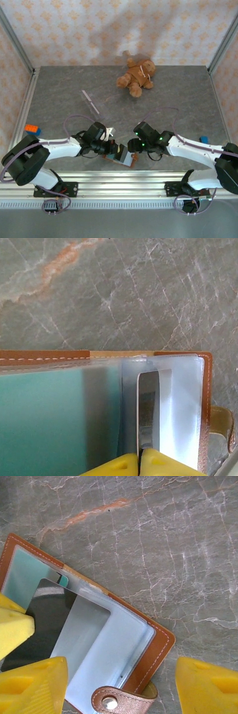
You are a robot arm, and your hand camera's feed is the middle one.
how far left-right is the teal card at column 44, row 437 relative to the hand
Left: 1.4 inches.

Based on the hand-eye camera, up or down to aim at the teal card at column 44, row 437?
Up.

